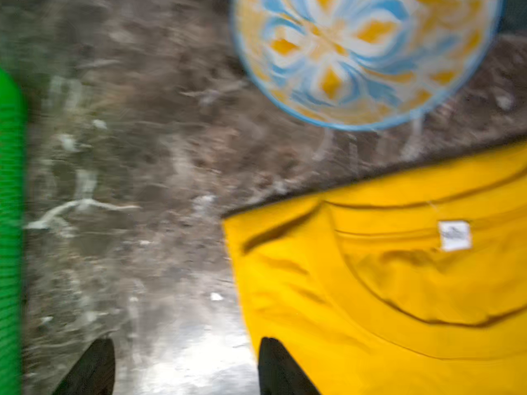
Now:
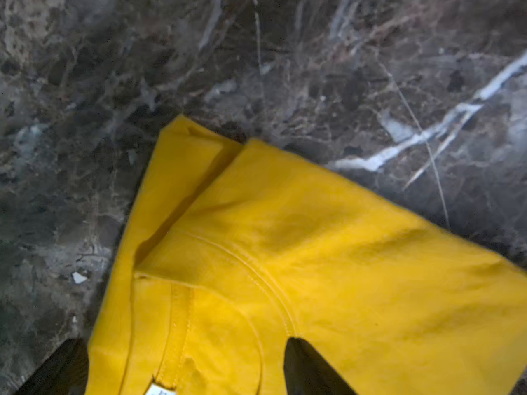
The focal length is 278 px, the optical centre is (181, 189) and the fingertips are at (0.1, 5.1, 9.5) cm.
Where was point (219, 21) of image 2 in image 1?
[328, 146]
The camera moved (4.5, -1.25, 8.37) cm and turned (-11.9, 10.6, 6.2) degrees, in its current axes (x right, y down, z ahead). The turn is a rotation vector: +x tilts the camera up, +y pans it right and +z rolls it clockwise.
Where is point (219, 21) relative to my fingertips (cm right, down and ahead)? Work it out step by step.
Match in image 1: (328, 146)
Lens distortion: small, but non-square pixels can throw off triangulation
Depth by eye ≈ 11.6 cm
Right of the camera ≈ 1.6 cm
Down from the camera ≈ -6.6 cm
Offset = (right, down, depth) - fingertips = (1.6, -6.6, 11.6) - (0.1, 5.1, 9.5) = (1.5, -11.7, 2.1) cm
Between the fingers? no
